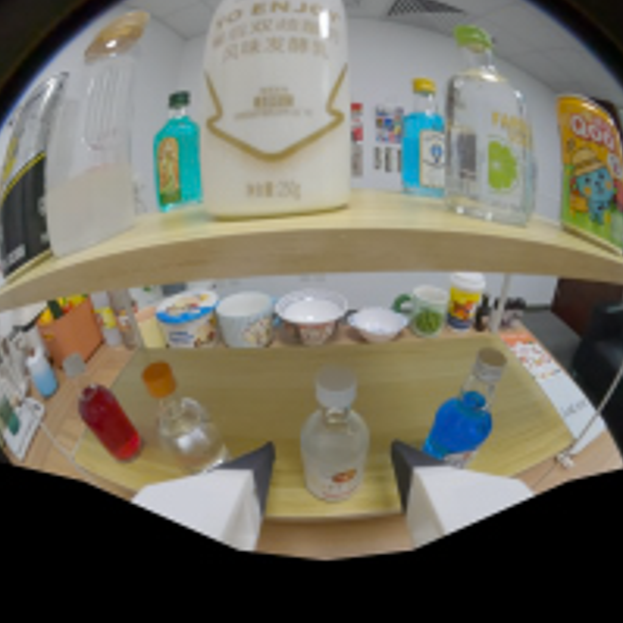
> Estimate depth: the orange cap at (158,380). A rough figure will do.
5 inches
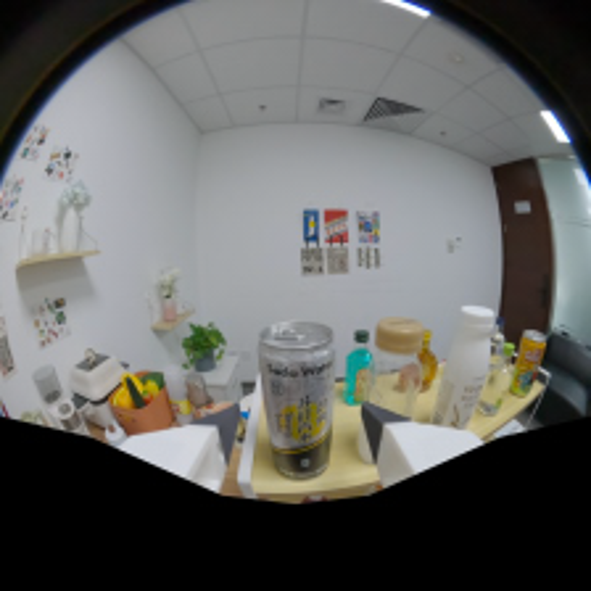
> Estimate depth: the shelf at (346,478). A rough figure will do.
6 inches
